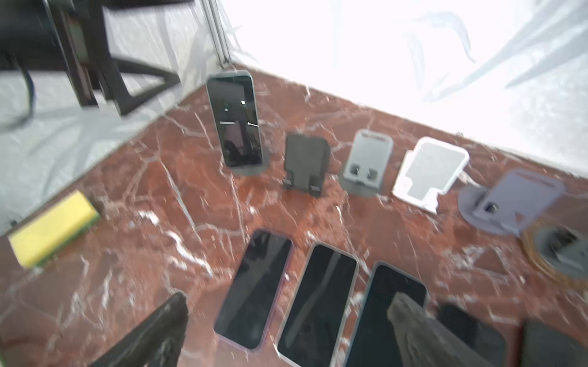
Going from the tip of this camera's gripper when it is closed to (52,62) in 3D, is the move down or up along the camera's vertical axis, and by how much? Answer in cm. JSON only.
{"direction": "up", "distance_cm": 13.8}

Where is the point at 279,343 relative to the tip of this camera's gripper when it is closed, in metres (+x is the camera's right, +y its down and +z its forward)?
(-0.008, 0.139, 0.170)

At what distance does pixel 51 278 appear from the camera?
33.3 cm

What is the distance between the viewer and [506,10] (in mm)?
321

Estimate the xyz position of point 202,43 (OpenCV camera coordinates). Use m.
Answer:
(-0.259, -0.411, 0.640)

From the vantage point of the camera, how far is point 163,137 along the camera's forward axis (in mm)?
494

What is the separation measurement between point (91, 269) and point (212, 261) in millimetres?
200

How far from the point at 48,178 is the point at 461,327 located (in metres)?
0.81

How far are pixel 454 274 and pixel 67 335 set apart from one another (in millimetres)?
555

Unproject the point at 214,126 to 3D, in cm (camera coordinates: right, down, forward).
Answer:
(-17.5, -13.3, 50.4)

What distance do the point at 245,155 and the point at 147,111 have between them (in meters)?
0.41

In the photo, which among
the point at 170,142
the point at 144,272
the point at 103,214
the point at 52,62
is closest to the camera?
the point at 52,62

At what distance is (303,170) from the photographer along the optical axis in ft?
1.17

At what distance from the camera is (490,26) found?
0.34 metres

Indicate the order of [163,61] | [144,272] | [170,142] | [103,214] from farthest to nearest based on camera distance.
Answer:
[163,61]
[170,142]
[103,214]
[144,272]

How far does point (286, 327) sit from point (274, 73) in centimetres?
62.2

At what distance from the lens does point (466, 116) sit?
44.1 centimetres

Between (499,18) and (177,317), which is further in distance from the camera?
(499,18)

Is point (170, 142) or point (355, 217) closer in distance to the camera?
point (355, 217)

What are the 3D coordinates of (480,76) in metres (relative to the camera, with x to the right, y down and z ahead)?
(0.364, -0.191, 0.388)

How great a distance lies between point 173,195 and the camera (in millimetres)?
403

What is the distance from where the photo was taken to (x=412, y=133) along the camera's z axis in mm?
447

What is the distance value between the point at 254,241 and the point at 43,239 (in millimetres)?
355

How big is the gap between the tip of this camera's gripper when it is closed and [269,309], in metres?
0.22

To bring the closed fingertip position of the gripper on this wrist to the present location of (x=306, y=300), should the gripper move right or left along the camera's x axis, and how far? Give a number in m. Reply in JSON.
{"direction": "right", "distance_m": 0.029}

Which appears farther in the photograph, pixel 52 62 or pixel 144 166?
pixel 144 166

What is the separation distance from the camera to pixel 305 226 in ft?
1.15
